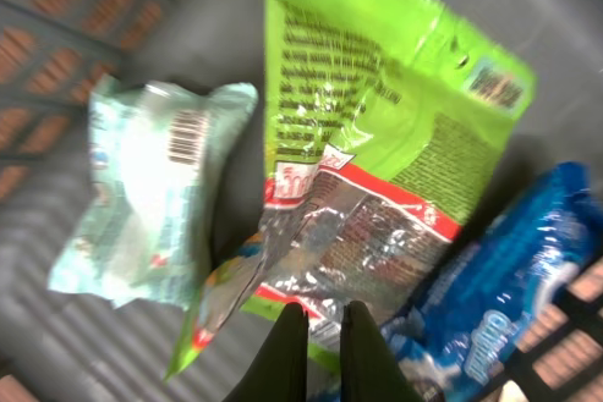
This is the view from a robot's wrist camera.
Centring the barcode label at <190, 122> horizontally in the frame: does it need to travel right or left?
Right.

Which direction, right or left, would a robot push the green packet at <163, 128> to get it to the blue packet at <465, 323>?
Right.

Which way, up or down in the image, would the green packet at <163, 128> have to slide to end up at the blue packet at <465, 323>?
Down.

